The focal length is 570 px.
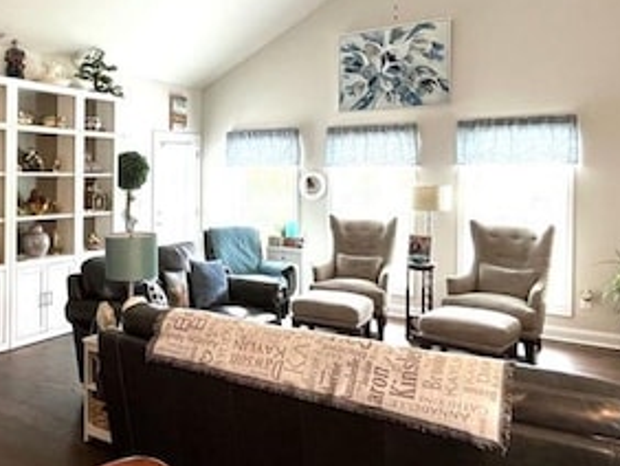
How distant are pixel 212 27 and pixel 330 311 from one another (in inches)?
131

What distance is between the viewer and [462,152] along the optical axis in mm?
6206

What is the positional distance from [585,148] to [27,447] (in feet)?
17.3

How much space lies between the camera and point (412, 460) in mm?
1963

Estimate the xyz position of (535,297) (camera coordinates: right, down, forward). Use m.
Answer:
(1.64, 0.47, 5.06)

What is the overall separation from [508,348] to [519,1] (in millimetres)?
3363

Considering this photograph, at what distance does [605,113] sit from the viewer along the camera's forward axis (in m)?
5.79

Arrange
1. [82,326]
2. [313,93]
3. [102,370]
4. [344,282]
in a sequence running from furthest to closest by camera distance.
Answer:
[313,93]
[344,282]
[82,326]
[102,370]

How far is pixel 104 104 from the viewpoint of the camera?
569 cm

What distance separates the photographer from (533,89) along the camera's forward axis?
19.7ft

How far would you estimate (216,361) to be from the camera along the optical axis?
2195 millimetres

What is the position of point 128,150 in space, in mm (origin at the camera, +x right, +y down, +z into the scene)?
(-2075, -939, 6165)

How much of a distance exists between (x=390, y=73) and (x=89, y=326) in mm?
4311

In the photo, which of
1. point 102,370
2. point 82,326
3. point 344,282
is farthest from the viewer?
point 344,282

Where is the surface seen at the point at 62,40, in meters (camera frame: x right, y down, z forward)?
(-2.39, -1.86, 5.03)

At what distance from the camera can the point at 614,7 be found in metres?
5.65

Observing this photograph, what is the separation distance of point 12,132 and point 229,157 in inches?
127

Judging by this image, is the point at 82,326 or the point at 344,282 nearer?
the point at 82,326

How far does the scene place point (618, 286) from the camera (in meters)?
5.49

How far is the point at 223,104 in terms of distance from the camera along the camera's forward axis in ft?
24.2

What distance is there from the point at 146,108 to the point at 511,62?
3853 mm

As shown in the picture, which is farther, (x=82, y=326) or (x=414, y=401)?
(x=82, y=326)

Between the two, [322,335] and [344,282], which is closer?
[322,335]
